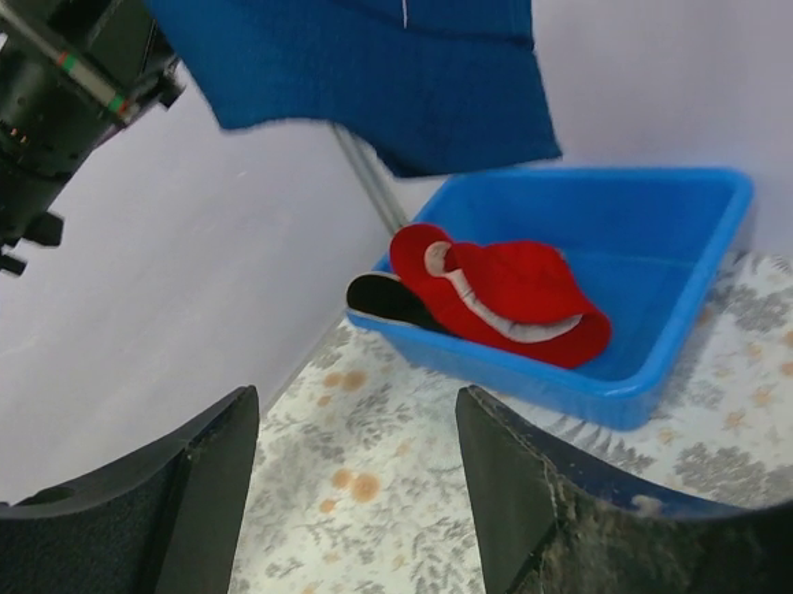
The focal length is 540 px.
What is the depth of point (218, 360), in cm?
84.6
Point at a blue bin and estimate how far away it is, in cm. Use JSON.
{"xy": [645, 236], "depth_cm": 66.2}
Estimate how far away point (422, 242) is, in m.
0.714
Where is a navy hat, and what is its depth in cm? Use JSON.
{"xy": [474, 93], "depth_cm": 20.7}
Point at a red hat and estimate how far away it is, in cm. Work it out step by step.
Position in the image: (511, 297)
Edges: (390, 259), (608, 321)
Span in the image = sqrt((608 - 390)**2 + (321 - 259)**2) = 227 px
Actual span ~ 27.2 cm
Depth = focal length * actual span / span in the image = 540 * 27.2 / 227 = 64.7 cm
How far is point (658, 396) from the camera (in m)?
0.542
